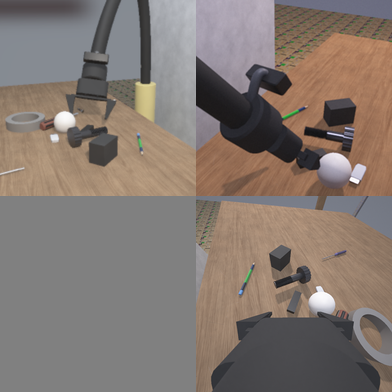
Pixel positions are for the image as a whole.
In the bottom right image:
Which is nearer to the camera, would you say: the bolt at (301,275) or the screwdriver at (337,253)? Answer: The bolt is in front.
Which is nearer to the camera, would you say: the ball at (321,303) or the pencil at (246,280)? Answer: The ball is in front.
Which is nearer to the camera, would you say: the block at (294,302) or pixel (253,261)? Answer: The block at (294,302) is in front.
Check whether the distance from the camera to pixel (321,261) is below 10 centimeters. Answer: no
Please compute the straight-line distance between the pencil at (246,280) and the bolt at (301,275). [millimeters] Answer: About 148 millimeters, straight-line.
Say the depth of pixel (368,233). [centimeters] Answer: Looks like 51.8 centimeters.
